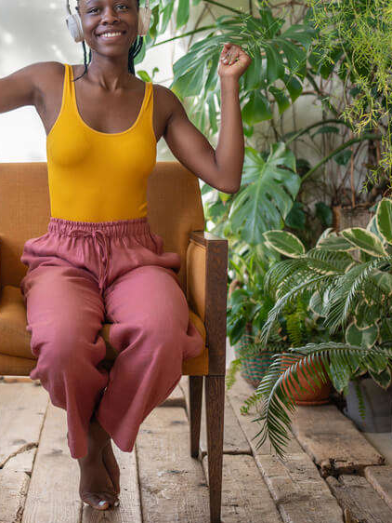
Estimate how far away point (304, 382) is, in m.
2.326
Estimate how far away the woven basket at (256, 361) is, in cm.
312.0
